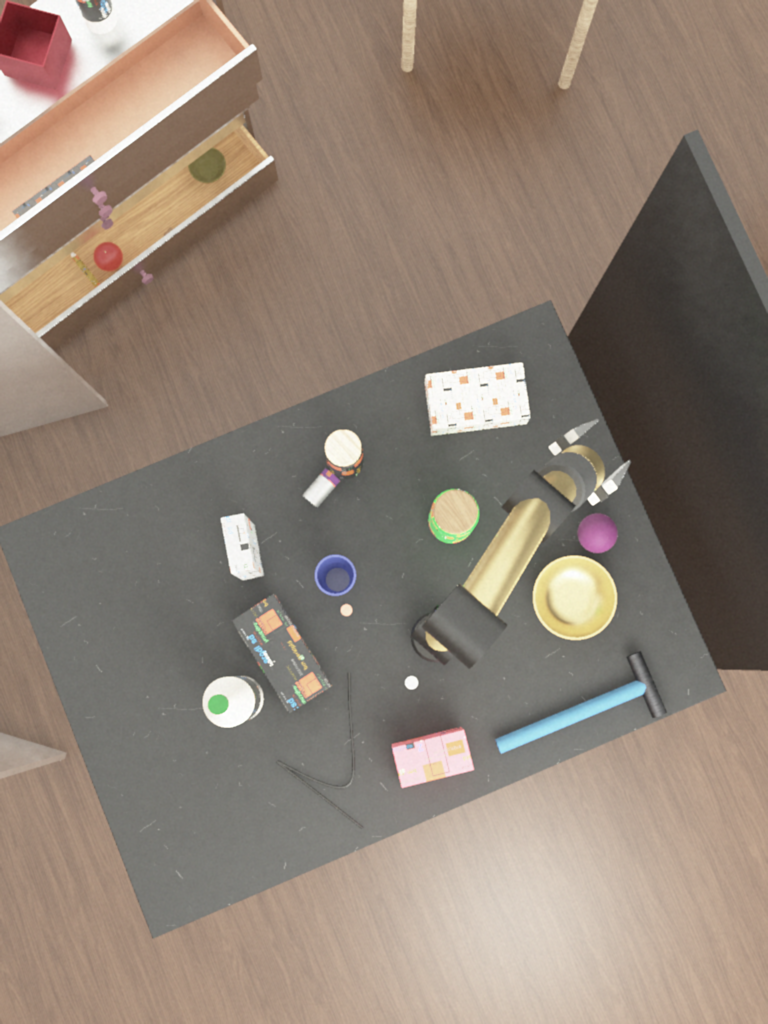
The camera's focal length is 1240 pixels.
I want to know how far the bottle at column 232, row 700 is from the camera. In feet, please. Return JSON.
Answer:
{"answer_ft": 6.1}
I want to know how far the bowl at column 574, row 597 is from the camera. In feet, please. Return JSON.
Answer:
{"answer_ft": 7.0}
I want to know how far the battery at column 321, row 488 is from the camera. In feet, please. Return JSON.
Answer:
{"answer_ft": 6.9}
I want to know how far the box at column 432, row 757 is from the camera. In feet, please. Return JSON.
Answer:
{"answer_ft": 6.6}
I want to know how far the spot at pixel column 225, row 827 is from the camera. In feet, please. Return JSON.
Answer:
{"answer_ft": 6.8}
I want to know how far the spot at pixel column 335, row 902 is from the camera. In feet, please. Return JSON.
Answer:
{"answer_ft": 9.0}
